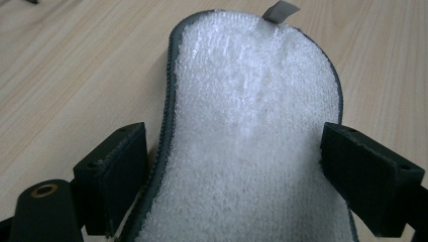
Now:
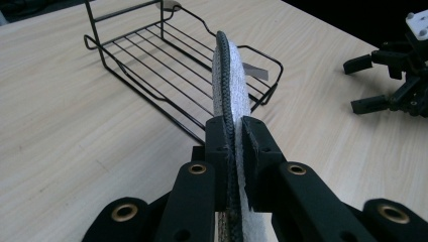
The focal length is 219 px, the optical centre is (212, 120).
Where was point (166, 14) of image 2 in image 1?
out of view
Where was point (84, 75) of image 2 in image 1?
out of view
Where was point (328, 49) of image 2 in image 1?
out of view
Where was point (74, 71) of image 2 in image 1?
out of view
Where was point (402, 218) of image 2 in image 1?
on the gripper
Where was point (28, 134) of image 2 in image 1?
out of view
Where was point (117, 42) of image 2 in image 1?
out of view
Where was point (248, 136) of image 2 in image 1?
on the gripper
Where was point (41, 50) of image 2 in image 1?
out of view
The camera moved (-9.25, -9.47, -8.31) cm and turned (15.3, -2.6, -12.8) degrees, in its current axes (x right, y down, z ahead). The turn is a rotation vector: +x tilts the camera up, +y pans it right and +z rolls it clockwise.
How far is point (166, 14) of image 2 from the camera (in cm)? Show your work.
Same point in image 1: out of view, so can't triangulate
Depth by eye: about 39.8 cm
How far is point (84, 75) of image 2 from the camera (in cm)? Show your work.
Same point in image 1: out of view, so can't triangulate
Depth by eye: about 27.7 cm
